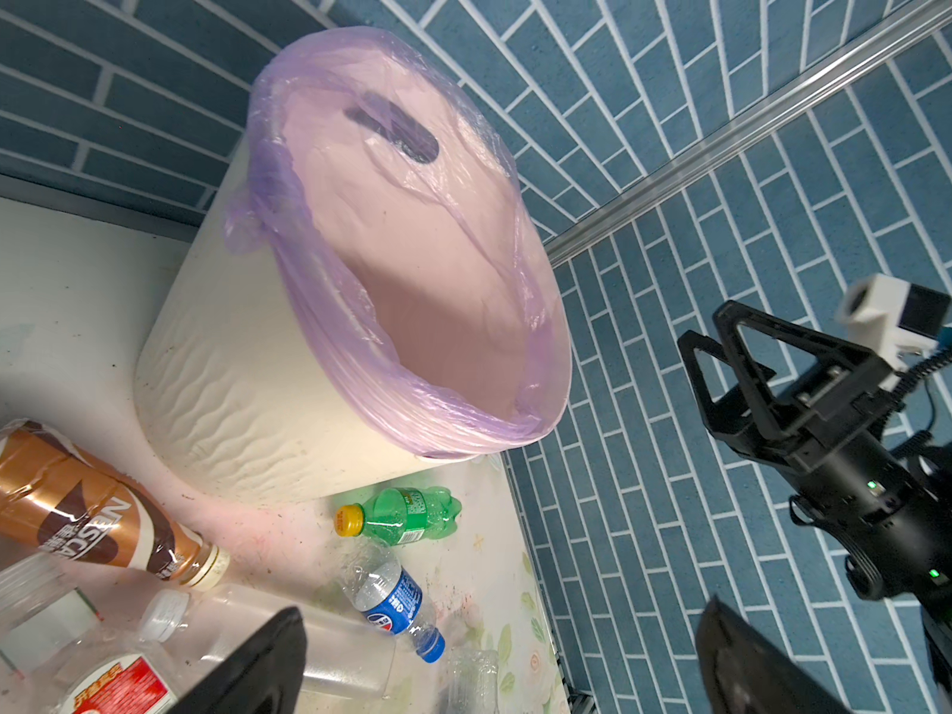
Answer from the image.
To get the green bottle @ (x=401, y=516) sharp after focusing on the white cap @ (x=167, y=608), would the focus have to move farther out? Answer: Yes
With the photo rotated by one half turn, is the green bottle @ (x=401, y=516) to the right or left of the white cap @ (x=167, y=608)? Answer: Left
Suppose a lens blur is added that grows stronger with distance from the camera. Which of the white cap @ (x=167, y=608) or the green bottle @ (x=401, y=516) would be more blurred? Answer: The green bottle
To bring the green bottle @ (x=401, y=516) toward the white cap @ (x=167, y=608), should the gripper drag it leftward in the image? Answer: Yes
